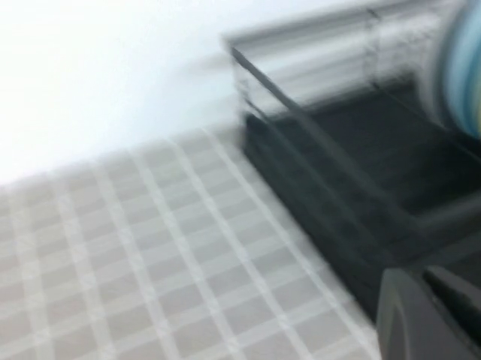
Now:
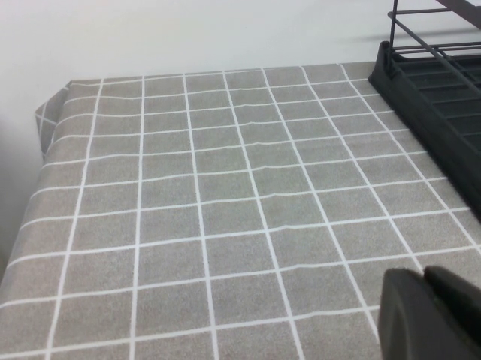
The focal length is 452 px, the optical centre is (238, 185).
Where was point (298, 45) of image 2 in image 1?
[168, 125]
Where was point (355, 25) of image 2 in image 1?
[218, 99]
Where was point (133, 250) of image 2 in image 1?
out of view
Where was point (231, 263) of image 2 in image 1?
out of view
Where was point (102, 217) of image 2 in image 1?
out of view
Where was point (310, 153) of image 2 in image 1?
[197, 254]
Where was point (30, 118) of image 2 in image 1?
out of view
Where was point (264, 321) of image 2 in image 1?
out of view
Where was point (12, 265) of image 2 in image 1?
out of view
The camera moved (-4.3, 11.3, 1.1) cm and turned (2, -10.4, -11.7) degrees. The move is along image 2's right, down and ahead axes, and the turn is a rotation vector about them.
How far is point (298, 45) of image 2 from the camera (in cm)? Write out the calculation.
In image 1: (168, 125)
Lens distortion: small
Without the rotation = (168, 125) rotated by (-2, 10.4, 11.7) degrees = (262, 137)
Parallax in y = 137 - 45 = 92 px
Pixels from centre = 137 - 185 = -48 px
Depth = (focal length * move down - pixels from centre * move ahead) / parallax = (452 * 11.3 - (-48) * 1.1) / 92 = (5107.6 - (-52.8)) / 92 = 5160.4 / 92 = 56.1 cm
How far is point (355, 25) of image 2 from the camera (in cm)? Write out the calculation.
In image 1: (218, 99)
Lens distortion: small
Without the rotation = (218, 99) rotated by (-2, 10.4, 11.7) degrees = (316, 120)
Parallax in y = 120 - 25 = 95 px
Pixels from centre = 120 - 185 = -65 px
Depth = (focal length * move down - pixels from centre * move ahead) / parallax = (452 * 11.3 - (-65) * 1.1) / 95 = (5107.6 - (-71.5)) / 95 = 5179.1 / 95 = 54.5 cm
